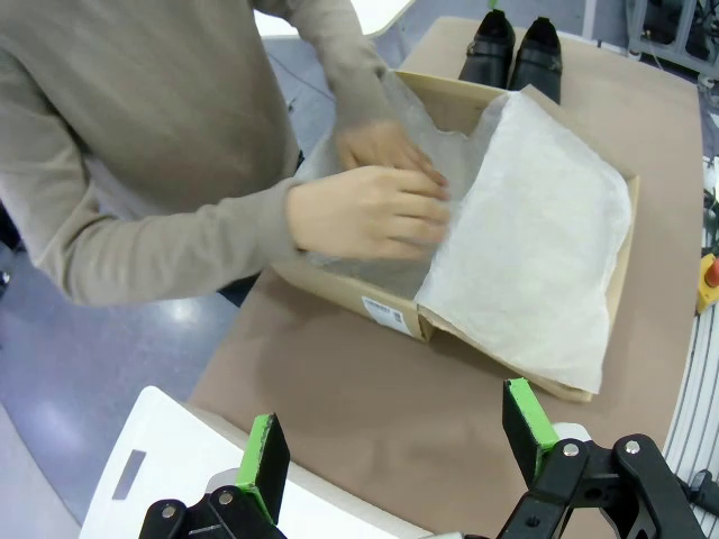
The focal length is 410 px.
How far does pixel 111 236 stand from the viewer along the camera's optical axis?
36.2cm

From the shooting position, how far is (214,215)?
0.366 m

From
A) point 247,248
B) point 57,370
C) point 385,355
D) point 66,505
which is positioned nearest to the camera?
point 247,248

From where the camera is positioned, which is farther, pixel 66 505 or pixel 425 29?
pixel 425 29

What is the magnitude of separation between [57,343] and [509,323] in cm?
247.5

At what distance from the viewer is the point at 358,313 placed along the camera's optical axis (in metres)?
0.523

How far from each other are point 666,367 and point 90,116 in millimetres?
755

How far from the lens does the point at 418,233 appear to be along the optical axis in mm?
369

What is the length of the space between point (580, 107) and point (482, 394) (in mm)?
516

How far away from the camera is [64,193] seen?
0.352m

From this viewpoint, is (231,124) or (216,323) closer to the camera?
(231,124)

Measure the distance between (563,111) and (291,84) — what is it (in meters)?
2.066

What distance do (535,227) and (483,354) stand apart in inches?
6.42

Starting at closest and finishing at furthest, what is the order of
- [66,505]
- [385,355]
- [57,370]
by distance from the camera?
[385,355]
[66,505]
[57,370]

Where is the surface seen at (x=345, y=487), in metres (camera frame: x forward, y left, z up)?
(0.444, 0.017, -0.254)

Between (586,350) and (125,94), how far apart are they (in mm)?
610

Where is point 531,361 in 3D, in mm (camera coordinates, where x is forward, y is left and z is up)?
(414, -188, -93)

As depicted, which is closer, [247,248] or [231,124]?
[247,248]

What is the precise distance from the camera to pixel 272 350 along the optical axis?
1.770 ft

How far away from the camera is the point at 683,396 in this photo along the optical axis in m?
0.484

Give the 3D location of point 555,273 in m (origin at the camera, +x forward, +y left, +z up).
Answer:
(0.445, -0.230, 0.003)

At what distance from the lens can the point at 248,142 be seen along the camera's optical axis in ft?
1.923

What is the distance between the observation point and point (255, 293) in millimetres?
583
